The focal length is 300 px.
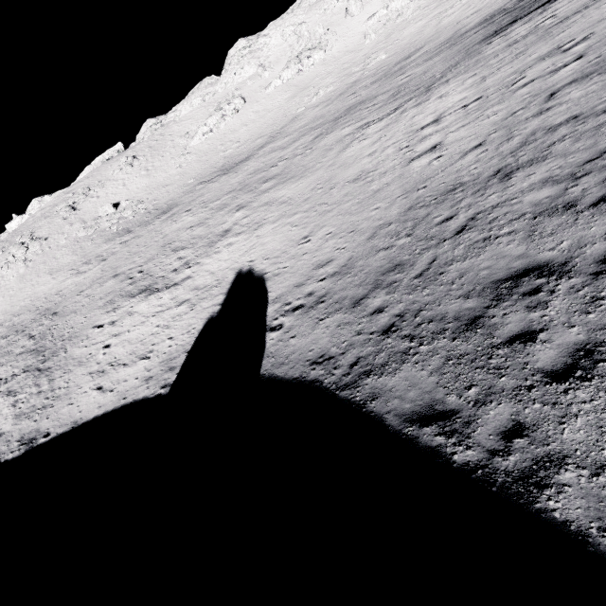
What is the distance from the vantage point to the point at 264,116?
4841 centimetres

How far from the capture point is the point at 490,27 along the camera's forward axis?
23.6 metres

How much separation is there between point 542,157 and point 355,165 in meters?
11.7

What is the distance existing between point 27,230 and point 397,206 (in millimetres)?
62415

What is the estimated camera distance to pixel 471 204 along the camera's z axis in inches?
406

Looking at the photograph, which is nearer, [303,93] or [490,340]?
[490,340]

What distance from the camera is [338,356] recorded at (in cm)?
934

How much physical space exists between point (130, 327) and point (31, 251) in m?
37.4

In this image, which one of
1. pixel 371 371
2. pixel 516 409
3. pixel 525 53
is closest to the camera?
pixel 516 409

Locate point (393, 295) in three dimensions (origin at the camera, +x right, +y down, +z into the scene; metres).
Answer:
(2.90, -0.23, 9.72)

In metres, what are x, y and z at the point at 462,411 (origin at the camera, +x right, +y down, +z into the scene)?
(3.05, 2.07, 5.79)

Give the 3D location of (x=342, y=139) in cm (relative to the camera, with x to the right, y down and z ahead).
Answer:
(316, -1314, 2438)

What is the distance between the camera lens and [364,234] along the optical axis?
45.3 ft

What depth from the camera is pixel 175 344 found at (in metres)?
16.7

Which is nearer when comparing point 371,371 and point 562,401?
point 562,401

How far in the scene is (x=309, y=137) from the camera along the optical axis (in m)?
30.3

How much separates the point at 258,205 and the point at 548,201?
1998 centimetres

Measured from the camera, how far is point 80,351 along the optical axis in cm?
2092

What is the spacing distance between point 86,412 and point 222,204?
20.4 meters

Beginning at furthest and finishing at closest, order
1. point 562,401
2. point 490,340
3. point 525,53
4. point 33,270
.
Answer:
point 33,270 → point 525,53 → point 490,340 → point 562,401

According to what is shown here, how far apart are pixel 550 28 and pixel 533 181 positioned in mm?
13568

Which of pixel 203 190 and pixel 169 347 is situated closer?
pixel 169 347

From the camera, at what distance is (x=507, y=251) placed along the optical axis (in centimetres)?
790
